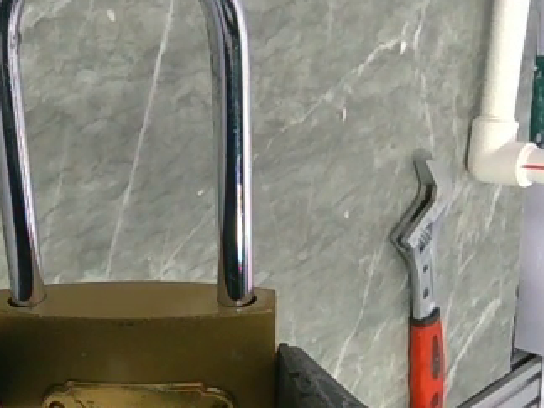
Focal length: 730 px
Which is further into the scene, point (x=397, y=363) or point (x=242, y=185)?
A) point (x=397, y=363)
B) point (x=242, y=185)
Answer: A
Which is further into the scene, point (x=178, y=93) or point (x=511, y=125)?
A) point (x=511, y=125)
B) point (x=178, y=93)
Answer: A
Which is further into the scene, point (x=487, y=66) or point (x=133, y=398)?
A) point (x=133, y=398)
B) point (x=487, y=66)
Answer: B
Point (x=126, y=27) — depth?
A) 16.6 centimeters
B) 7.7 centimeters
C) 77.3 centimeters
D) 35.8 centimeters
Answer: D
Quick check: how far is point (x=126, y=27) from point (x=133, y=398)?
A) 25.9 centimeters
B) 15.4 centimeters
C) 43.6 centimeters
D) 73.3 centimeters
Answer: A
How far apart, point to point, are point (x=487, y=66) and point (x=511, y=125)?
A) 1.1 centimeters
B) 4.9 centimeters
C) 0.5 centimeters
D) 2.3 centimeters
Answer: B
